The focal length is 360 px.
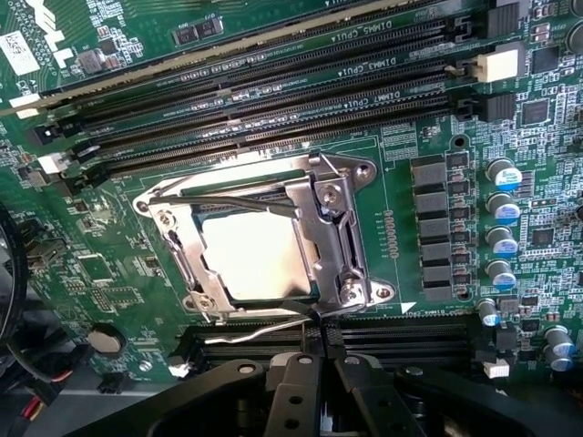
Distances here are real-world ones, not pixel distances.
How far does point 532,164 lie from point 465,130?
25 millimetres

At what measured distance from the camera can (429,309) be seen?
155mm

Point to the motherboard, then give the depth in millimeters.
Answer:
(437, 182), 118 millimeters

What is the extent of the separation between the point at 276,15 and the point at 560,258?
0.13m

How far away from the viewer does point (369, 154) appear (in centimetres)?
12.5

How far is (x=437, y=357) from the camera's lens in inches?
6.41

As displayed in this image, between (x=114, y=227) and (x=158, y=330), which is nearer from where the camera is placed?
(x=114, y=227)

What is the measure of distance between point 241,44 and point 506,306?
0.14 meters

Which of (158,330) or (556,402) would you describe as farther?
(158,330)

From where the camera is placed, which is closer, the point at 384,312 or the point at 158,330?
the point at 384,312

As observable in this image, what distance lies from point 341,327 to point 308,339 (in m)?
0.04

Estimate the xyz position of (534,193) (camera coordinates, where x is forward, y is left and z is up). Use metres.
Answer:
(0.121, -0.083, 0.010)

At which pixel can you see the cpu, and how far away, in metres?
[253,254], 0.148 metres

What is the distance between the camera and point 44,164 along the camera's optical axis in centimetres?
13.1

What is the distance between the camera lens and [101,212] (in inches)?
6.39

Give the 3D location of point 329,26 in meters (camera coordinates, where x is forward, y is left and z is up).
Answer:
(0.105, -0.011, 0.058)

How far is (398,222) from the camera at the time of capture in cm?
13.7

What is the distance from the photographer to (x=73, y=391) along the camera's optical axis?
0.24 metres

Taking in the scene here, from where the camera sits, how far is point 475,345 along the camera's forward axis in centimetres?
13.9
